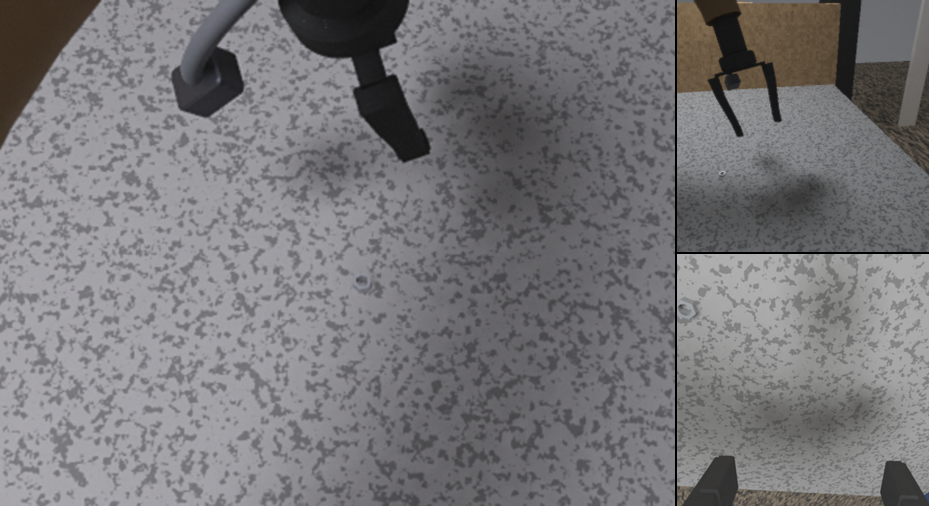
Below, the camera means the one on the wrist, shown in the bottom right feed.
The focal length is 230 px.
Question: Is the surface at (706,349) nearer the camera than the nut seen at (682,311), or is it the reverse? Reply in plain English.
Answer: Comparing how far the surface at (706,349) and the nut seen at (682,311) are from the camera, the nearer is the nut seen at (682,311).

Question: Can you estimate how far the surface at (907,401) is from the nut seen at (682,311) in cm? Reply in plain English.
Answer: The Euclidean distance from the nut seen at (682,311) to the surface at (907,401) measures 24.4 centimeters.

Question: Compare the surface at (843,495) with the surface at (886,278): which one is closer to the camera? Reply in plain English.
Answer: In the comparison between the surface at (843,495) and the surface at (886,278), the closer to the camera is the surface at (886,278).

